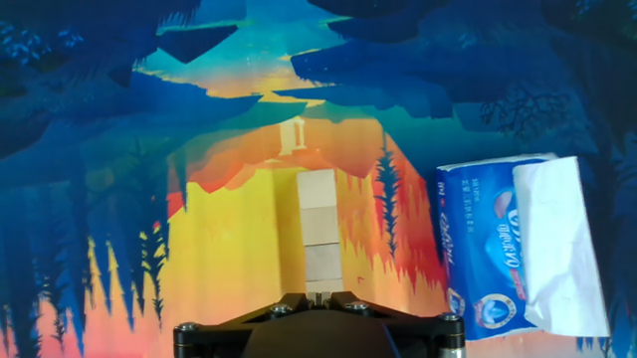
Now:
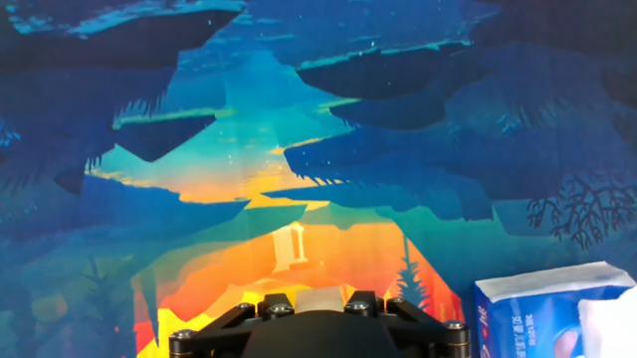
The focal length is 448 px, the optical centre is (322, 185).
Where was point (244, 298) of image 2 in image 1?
[255, 176]
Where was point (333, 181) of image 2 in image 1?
[329, 84]
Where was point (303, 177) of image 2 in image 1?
[305, 80]
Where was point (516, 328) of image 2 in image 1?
[464, 189]
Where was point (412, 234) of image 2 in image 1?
[389, 128]
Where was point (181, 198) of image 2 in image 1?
[208, 93]
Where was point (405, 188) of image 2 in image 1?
[385, 91]
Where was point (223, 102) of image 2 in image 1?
[244, 15]
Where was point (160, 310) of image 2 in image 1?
[189, 183]
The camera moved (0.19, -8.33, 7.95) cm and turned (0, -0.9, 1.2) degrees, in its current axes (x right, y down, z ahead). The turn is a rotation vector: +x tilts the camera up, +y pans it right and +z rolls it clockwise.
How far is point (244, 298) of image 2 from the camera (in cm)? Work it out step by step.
In image 1: (255, 176)
Lens distortion: small
With the camera's turn undone = (255, 176) rotated by (0, 0.9, -1.2) degrees = (262, 177)
Disparity in y = 177 - 298 = -121 px
Pixels from centre = 177 - 185 = -8 px
Depth = (focal length * move down - pixels from centre * move ahead) / disparity = (448 * (-8.33) - (-8) * 7.95) / (-121) = (-3731.84 - (-63.6)) / (-121) = -3668.24 / (-121) = 30.3 cm
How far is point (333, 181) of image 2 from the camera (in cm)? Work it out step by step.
In image 1: (329, 84)
Lens distortion: small
With the camera's turn undone = (329, 84) rotated by (0, 0.9, -1.2) degrees = (334, 84)
Disparity in y = 84 - 181 = -97 px
Pixels from centre = 84 - 185 = -101 px
Depth = (focal length * move down - pixels from centre * move ahead) / disparity = (448 * (-8.33) - (-101) * 7.95) / (-97) = (-3731.84 - (-802.95)) / (-97) = -2928.89 / (-97) = 30.2 cm
